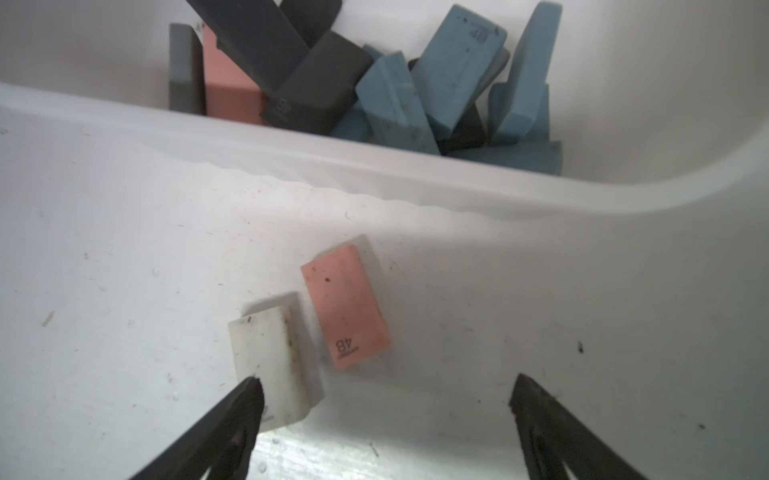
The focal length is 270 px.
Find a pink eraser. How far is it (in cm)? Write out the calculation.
Position in the image: (346, 308)
Endpoints: (318, 317), (373, 296)
Size in pixels = √((373 − 318)² + (317 − 296)²) = 59 px
Real size ≈ 2.5 cm
Depth = focal length × real size ÷ size in pixels = 270 × 2.5 ÷ 59 = 11.4 cm
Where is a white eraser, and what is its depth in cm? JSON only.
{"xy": [270, 362], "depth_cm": 11.3}
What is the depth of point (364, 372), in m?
0.119
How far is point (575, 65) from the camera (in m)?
0.129
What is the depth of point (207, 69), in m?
0.120
